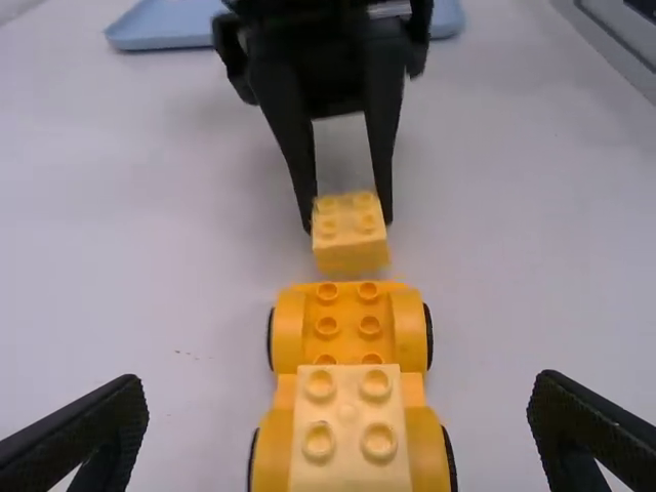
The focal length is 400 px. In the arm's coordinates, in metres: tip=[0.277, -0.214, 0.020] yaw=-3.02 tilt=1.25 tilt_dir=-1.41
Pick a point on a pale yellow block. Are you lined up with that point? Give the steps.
Pale yellow block: at (349, 442)
Going straight down, the gripper lands at: (347, 429)
Error right in the image ~ 0.001 m
Error up in the image ~ -0.003 m
Image right, in the arm's axes = (cos(yaw), sin(yaw)) = (cos(-3.02), sin(-3.02)) = (-0.993, -0.121)
Image up, in the arm's axes = (-sin(yaw), cos(yaw)) = (0.121, -0.993)
Move = error right * image right + error up * image up = 0.001 * (-0.993, -0.121) + (-0.003) * (0.121, -0.993) = (-0.001, 0.003) m
New position = tip + move = (0.277, -0.214) + (-0.001, 0.003) = (0.276, -0.211) m
Length of the move = sqrt((-0.001)**2 + 0.003**2) = 0.003 m
Lined up (within 0.02 m)? 0.003 < 0.02, so yes
